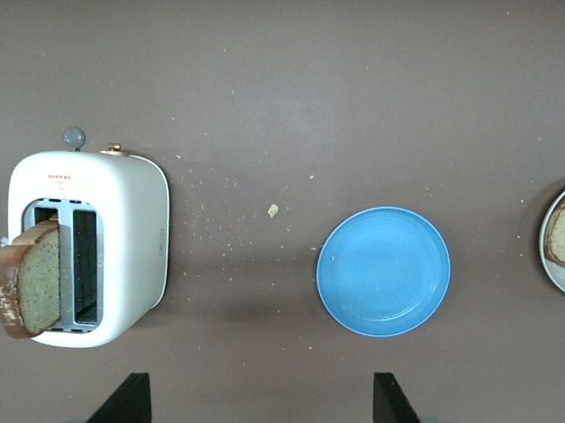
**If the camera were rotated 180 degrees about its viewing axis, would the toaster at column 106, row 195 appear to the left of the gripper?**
no

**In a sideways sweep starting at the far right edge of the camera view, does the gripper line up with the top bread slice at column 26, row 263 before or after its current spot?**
after

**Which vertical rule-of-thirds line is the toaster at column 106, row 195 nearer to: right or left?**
left

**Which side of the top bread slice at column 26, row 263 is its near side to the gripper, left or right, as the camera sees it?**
right

